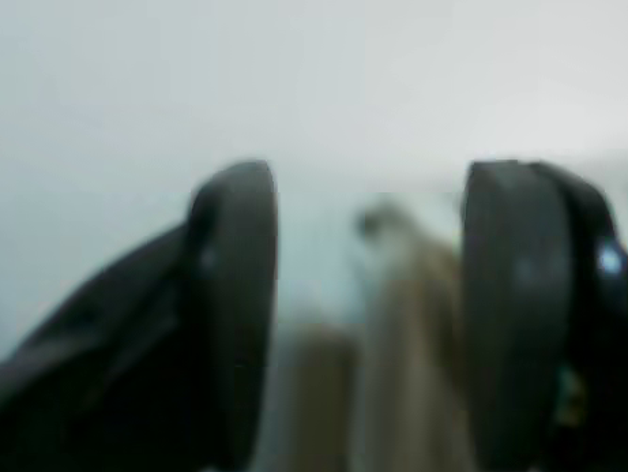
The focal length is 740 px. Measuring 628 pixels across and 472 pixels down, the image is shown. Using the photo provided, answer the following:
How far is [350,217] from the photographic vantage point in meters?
0.171

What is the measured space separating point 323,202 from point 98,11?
0.196ft

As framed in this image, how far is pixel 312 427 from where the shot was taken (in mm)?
168

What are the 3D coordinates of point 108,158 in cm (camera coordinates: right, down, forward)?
(-3.8, -1.4, 14.5)

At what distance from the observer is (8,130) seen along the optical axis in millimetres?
137

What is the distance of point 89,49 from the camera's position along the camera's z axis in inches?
5.60

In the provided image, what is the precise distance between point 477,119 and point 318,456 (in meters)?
0.092

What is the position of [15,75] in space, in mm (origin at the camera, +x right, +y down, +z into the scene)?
(-52, -28, 137)

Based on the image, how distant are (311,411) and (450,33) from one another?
0.319 ft

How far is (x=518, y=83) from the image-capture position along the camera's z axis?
0.194 m

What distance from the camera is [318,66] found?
0.542 feet

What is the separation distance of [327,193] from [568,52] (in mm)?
86

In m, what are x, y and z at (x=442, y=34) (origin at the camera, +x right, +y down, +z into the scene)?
(0.032, -0.049, 0.181)

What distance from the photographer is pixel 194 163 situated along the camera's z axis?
0.153m

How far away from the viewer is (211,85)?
0.154 metres

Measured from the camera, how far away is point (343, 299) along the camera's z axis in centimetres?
17.0
